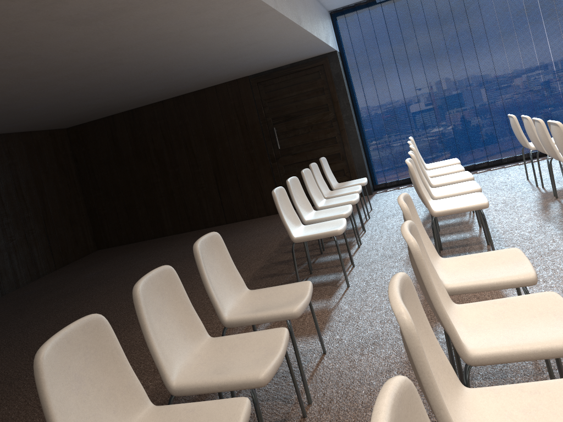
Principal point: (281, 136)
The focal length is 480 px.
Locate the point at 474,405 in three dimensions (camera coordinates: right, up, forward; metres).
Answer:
(0.56, -0.78, 1.40)

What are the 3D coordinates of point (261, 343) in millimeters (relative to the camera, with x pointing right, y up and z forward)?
(-89, -947, 2208)

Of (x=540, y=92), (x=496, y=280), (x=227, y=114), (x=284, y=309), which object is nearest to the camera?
(x=496, y=280)

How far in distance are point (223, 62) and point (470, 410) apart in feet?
18.1

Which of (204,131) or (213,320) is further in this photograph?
(204,131)

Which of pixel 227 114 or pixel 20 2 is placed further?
pixel 227 114

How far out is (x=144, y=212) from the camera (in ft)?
29.8

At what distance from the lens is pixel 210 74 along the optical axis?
23.5 feet

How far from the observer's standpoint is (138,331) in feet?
13.7

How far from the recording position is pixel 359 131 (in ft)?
27.1

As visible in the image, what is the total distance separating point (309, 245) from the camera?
5.68 metres

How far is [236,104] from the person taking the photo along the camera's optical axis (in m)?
8.45

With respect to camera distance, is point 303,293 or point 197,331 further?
point 303,293

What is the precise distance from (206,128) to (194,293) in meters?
4.13

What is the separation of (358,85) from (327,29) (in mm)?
1204

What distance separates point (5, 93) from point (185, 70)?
6.88 ft

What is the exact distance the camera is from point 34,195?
825 centimetres

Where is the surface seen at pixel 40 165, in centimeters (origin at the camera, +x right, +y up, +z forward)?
(-426, -51, 854)

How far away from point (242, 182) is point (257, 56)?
2.72 m

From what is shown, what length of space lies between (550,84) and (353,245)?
4456 mm

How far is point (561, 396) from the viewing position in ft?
4.44

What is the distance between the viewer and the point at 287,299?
2711 mm

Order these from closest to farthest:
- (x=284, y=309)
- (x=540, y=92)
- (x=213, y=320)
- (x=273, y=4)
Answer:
(x=284, y=309)
(x=213, y=320)
(x=273, y=4)
(x=540, y=92)
